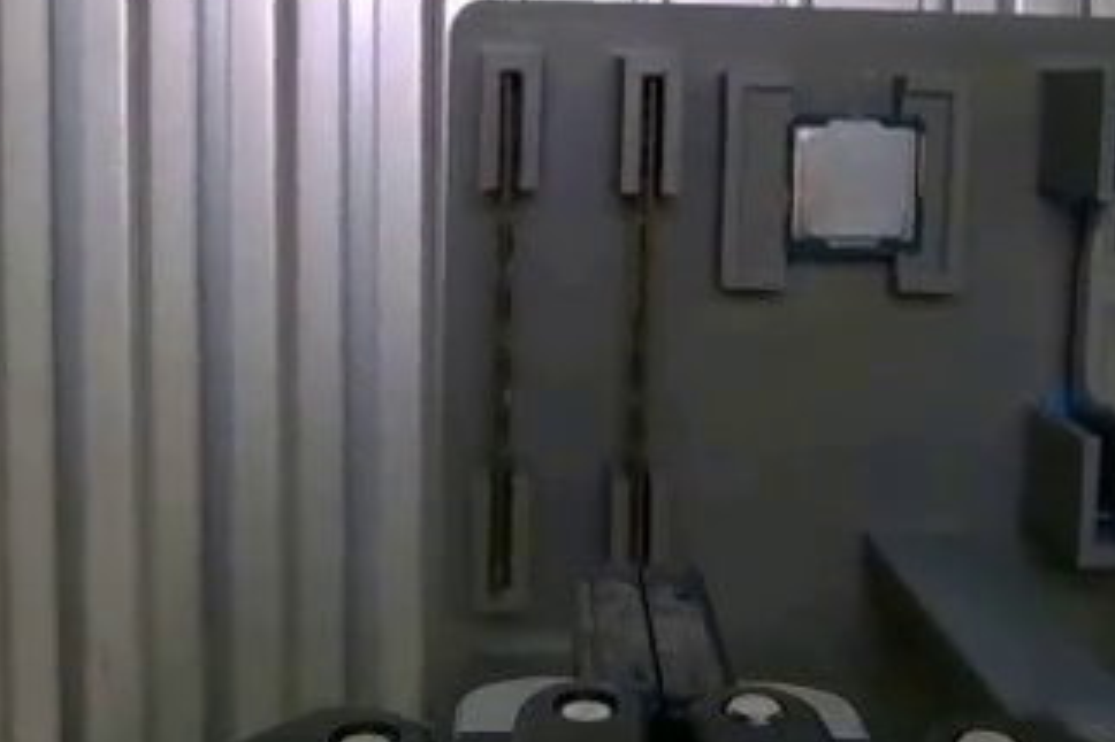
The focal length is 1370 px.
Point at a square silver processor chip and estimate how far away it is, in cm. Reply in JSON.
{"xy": [857, 167], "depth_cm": 35.6}
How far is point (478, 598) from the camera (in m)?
0.353
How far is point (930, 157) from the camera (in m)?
0.359
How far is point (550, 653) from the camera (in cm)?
37.4
